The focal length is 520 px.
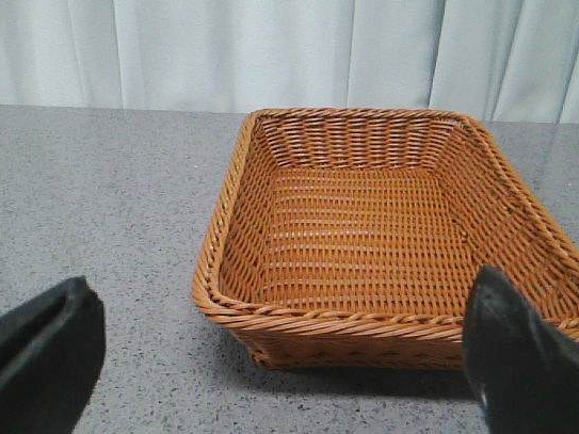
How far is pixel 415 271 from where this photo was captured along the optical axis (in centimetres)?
40.9

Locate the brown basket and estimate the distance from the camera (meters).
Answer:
(393, 230), 0.459 meters

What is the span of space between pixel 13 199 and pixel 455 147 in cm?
44.1

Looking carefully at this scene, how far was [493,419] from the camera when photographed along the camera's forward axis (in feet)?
0.296

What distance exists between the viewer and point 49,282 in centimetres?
40.5

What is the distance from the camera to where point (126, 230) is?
0.470 meters

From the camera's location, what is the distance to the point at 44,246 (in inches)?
17.56

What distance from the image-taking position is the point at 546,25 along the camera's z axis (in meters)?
0.673

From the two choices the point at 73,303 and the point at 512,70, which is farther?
the point at 512,70

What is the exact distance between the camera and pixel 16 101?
2.414 ft

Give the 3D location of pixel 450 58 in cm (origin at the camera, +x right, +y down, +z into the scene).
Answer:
(21.3, -21.0, 68.6)

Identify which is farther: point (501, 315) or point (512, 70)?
point (512, 70)

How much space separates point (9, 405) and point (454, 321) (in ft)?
0.793

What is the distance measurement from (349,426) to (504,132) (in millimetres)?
526

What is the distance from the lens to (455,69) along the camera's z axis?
2.284 feet

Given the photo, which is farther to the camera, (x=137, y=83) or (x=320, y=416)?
(x=137, y=83)

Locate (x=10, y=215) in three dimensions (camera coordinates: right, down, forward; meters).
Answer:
(-0.256, -0.001, 0.487)

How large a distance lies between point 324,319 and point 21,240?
305 millimetres
